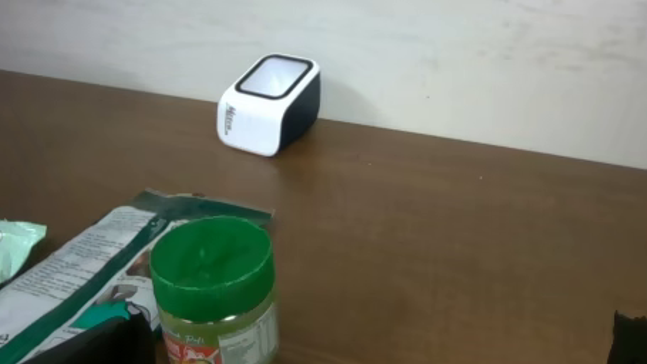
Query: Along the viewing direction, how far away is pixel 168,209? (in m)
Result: Approximately 0.433 meters.
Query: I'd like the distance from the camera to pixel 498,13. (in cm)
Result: Looks like 52.9 centimeters.
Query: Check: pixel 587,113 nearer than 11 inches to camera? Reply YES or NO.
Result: NO
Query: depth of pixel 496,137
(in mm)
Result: That's 597 millimeters.
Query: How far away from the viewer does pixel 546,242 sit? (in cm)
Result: Maybe 41.4 centimeters.
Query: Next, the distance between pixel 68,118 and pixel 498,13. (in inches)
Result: About 22.4 inches apart.
